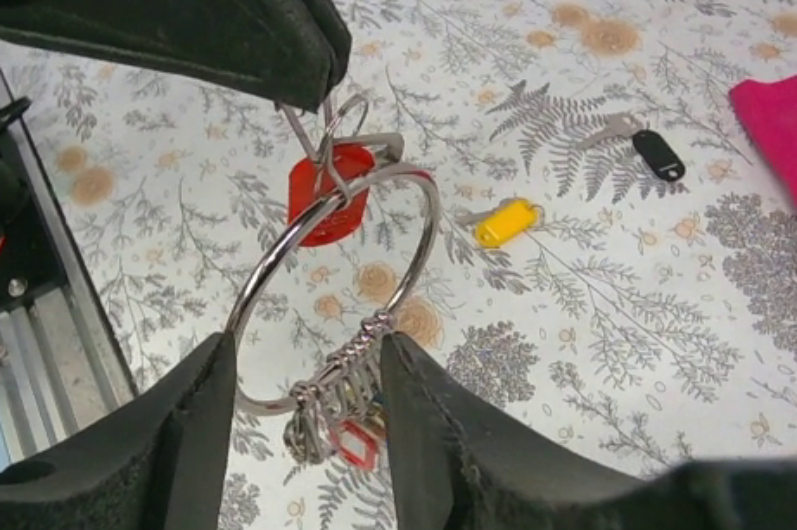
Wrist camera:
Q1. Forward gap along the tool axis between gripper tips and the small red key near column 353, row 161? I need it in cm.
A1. about 4.6 centimeters

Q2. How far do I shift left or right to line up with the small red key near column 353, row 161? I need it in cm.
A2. right: 1.1 centimeters

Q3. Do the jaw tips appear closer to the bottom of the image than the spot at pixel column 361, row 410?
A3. no

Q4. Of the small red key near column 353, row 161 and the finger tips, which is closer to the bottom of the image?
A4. the finger tips

